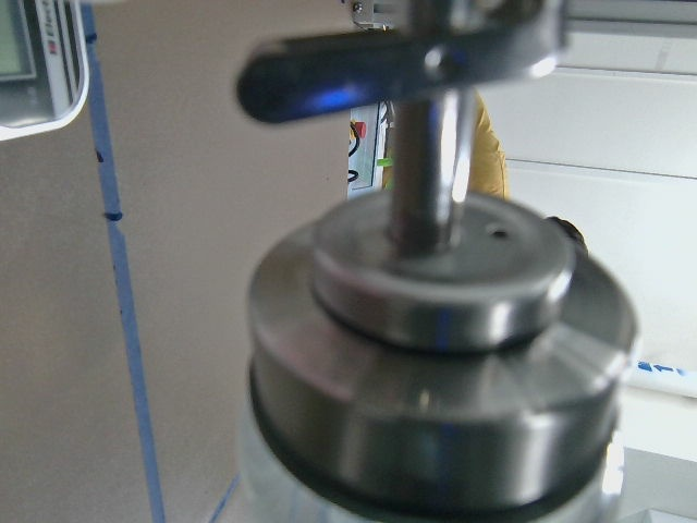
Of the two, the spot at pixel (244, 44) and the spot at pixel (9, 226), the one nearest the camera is the spot at pixel (9, 226).
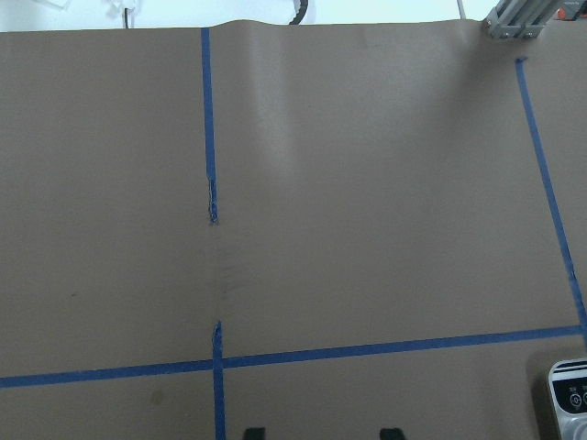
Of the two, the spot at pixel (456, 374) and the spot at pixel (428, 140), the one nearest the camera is the spot at pixel (456, 374).
